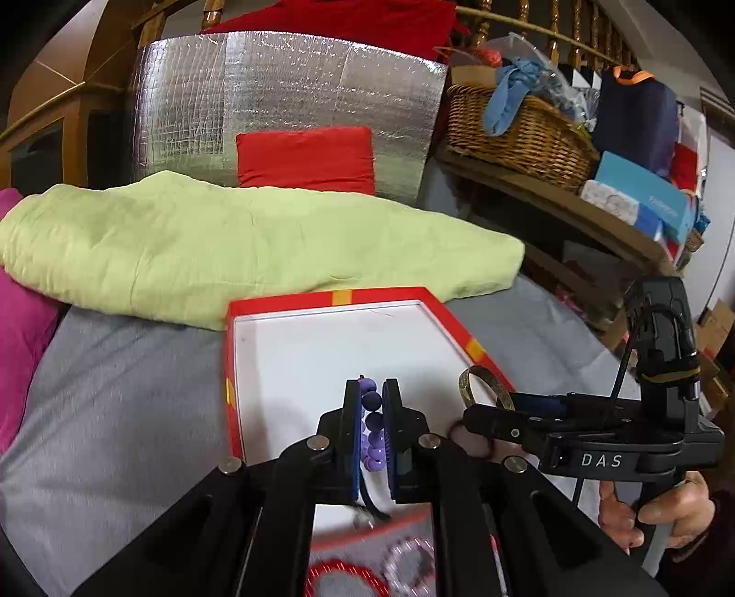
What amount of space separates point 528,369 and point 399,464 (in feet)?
1.13

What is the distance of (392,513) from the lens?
6.91 inches

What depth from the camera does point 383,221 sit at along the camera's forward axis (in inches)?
17.60

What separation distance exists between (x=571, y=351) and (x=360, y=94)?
2.887 feet

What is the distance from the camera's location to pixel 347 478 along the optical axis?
70mm

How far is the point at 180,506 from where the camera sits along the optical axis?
0.05m

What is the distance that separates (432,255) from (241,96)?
72.0 cm

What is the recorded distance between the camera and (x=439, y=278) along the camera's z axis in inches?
16.42

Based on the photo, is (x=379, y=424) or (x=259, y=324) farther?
(x=259, y=324)

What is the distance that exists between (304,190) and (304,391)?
19.30 inches

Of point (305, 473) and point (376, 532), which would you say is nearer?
point (305, 473)

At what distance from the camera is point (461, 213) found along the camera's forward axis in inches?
41.83

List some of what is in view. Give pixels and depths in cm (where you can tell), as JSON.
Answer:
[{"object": "wicker basket", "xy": [515, 133], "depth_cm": 51.6}, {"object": "green folded blanket", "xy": [230, 239], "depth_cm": 29.8}, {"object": "black hair tie", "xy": [368, 498]}, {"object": "red box", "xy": [331, 296], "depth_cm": 34.8}, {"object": "purple bead bracelet", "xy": [371, 413]}, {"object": "grey cloth", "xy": [115, 413]}]

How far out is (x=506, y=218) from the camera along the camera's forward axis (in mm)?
939

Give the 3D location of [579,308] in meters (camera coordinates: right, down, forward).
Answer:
(0.684, -0.020, 0.718)

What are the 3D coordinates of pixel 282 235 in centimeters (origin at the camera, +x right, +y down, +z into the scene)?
(-10.7, -10.1, 33.7)

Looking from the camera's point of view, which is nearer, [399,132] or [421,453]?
[421,453]

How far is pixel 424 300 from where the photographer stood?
395 millimetres
